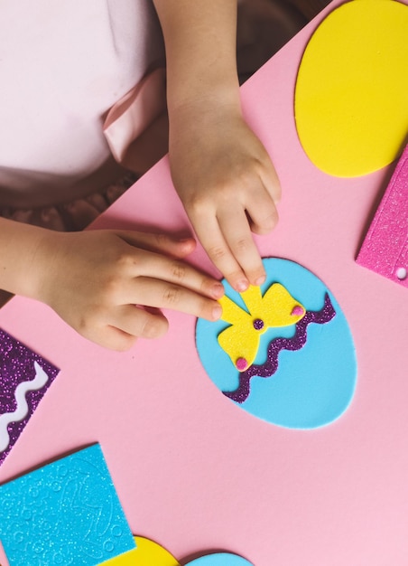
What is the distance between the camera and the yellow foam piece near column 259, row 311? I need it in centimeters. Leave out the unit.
49.1
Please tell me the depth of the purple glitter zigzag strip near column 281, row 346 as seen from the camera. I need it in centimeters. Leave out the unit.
48.6
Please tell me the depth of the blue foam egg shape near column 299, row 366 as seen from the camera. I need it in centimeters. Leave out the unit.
48.4
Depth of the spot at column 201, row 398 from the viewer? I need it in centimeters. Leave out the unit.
49.6
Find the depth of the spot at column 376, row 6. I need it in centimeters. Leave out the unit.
49.1
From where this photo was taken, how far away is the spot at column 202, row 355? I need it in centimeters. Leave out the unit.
49.7
